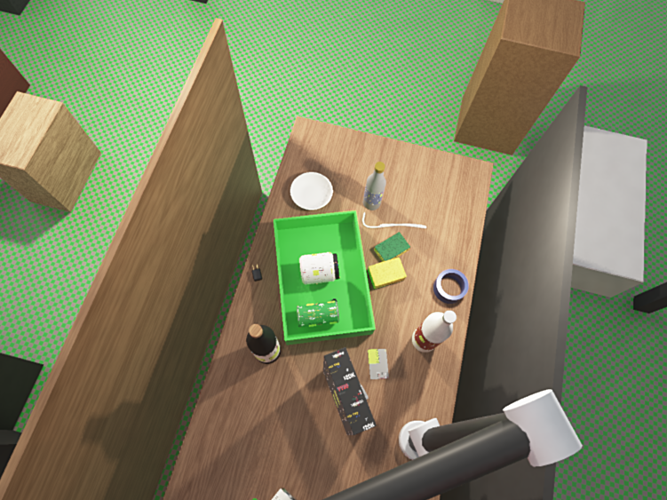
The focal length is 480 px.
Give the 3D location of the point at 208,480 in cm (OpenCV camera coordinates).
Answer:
(-33.7, 61.9, 128.1)

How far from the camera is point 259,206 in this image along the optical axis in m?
2.357

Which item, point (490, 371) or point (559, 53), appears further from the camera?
point (559, 53)

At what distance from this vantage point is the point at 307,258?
1.406 m

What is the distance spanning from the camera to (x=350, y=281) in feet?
4.899

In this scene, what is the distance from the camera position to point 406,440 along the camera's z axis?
129.9cm

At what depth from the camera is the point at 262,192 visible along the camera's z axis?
7.827 feet

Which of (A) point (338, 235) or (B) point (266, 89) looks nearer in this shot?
(A) point (338, 235)

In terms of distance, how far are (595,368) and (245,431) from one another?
5.321 feet

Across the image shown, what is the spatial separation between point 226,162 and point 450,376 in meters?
1.071

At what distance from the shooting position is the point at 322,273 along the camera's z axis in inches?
54.89

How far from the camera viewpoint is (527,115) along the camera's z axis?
2209 mm

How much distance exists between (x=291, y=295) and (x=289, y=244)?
6.64 inches

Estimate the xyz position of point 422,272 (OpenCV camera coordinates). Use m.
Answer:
(0.283, 0.071, 1.514)

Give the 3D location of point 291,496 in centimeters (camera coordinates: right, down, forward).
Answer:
(-8.7, 51.6, 99.2)

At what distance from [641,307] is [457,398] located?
3.654 ft

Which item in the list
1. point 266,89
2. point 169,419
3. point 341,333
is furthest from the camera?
point 266,89

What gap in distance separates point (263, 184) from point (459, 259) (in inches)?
47.62

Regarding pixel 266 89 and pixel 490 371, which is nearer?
pixel 490 371

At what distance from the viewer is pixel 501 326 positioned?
4.654 ft

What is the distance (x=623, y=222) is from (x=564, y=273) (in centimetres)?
128.8

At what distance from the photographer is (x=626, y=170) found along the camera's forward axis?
2.203 m

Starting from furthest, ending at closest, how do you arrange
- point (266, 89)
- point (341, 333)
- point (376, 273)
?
point (266, 89) → point (376, 273) → point (341, 333)
